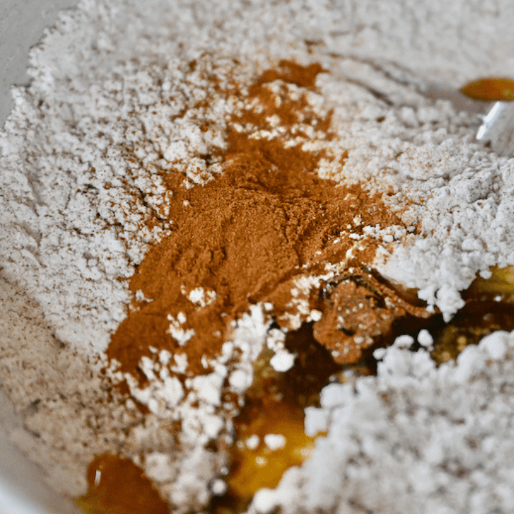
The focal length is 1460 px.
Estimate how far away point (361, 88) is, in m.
0.38
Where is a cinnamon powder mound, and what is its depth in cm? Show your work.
Pixel: (264, 242)
Endpoints: (135, 374), (327, 119)
Size in pixels = √((327 − 135)² + (374 − 119)²) = 319 px
Real size ≈ 7.7 cm
Distance = focal length × real size ÷ size in pixels = 1460 × 7.7 ÷ 319 = 35.2 cm
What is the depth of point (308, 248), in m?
0.35
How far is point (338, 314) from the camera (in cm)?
34.3
